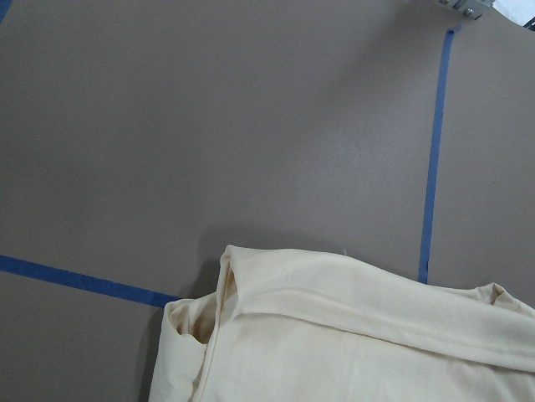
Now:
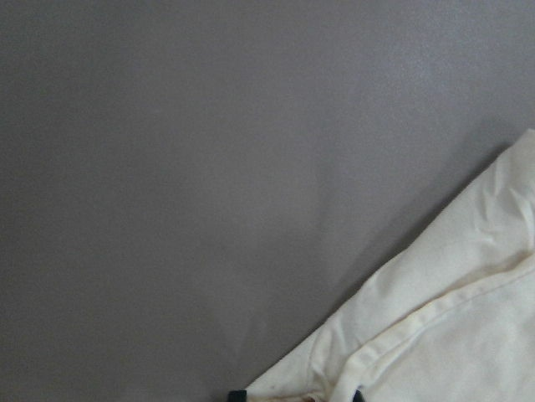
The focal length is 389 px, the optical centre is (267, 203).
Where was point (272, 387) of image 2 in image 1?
out of view
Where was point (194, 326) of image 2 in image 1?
out of view
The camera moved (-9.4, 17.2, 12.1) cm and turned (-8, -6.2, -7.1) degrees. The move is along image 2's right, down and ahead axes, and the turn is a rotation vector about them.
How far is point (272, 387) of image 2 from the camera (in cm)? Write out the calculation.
Same point in image 1: out of view, so can't triangulate
Depth ≈ 15.2 cm
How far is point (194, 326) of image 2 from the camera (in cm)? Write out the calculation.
Same point in image 1: out of view, so can't triangulate
Depth ≈ 15.4 cm
